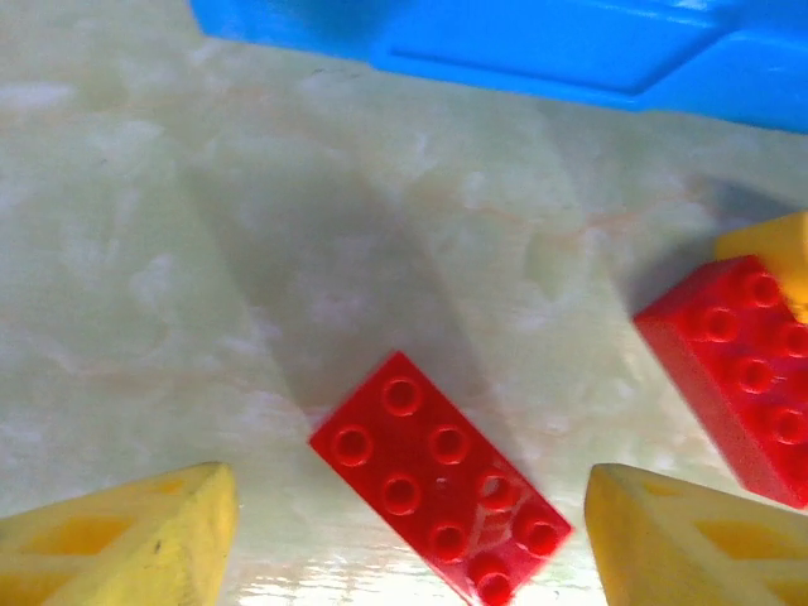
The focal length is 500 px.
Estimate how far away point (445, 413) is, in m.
0.121
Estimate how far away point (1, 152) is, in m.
0.132
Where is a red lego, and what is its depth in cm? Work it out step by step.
Pixel: (436, 485)
Opposite edges: (352, 394), (531, 576)
Span in pixels = √((531 - 352)² + (576 - 394)²) = 255 px
True span ≈ 6.5 cm
Distance from the camera = focal length · true span / span in pixels = 500 · 6.5 / 255 = 12.7 cm
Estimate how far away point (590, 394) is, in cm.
14.6
